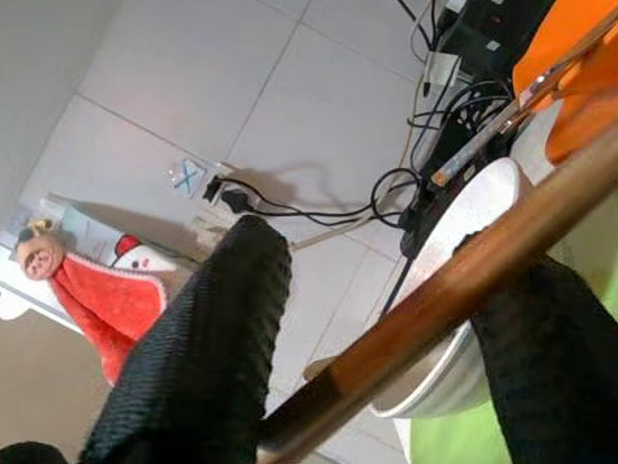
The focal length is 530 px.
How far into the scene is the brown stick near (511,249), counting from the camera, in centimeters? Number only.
7.9

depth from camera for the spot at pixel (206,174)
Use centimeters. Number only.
88.3

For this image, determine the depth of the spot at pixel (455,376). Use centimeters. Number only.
23.4

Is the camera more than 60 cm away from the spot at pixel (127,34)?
yes

